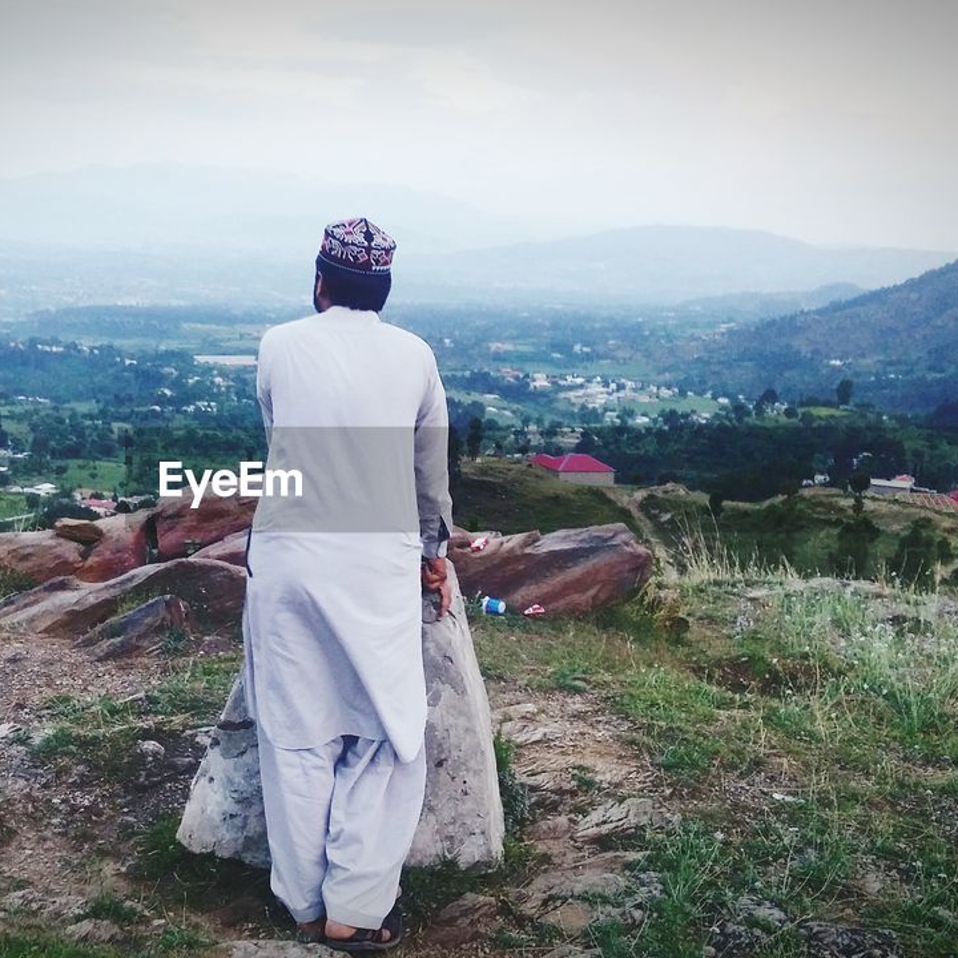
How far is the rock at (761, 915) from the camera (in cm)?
388.5
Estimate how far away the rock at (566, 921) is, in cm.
389.8
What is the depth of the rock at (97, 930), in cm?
372.3
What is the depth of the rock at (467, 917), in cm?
390.6
